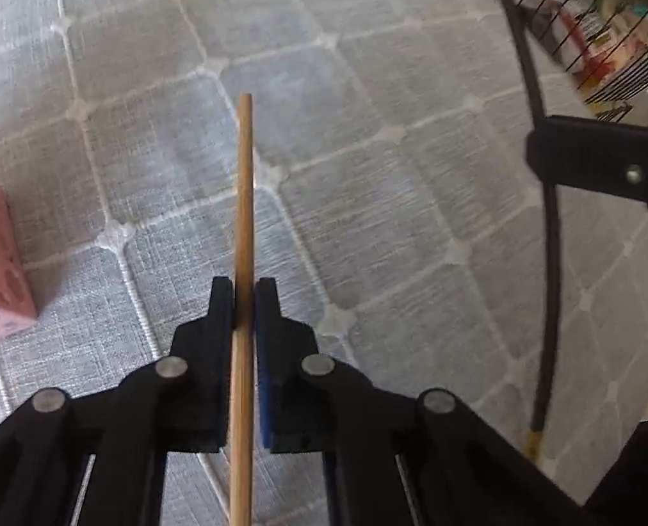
What's the depth of the spot at (x=187, y=259) in this frame? Use cm.
15.5 centimeters
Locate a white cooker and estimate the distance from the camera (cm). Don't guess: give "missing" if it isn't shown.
missing
Say the depth of the spot at (x=473, y=99). Use cm.
22.2 centimeters
What's the depth to the wooden chopstick at (x=242, y=198)? Use cm. Don't guess: give "missing" if it isn't shown.
13.3 centimeters
